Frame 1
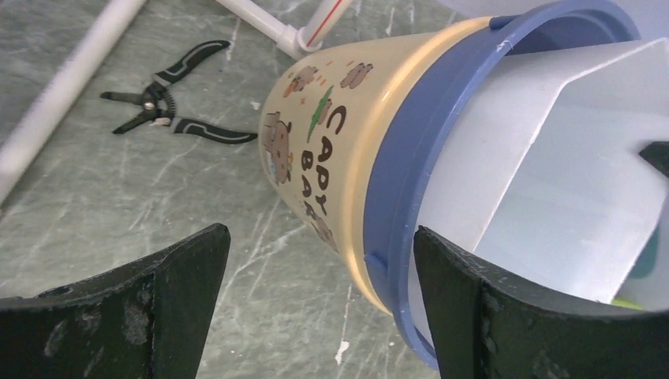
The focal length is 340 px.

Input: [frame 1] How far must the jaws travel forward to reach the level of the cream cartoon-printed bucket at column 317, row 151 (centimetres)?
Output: 9.0 cm.
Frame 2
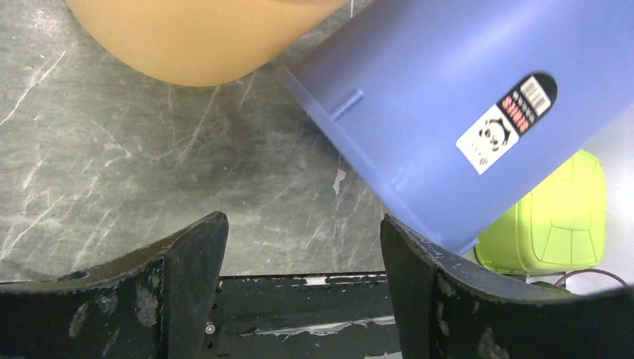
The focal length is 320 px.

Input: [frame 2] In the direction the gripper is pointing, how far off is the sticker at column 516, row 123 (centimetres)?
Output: 8.1 cm.
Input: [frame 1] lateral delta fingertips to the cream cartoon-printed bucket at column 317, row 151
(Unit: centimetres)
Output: Left: 0.6 cm.
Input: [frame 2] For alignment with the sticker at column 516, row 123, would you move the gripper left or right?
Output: Right.
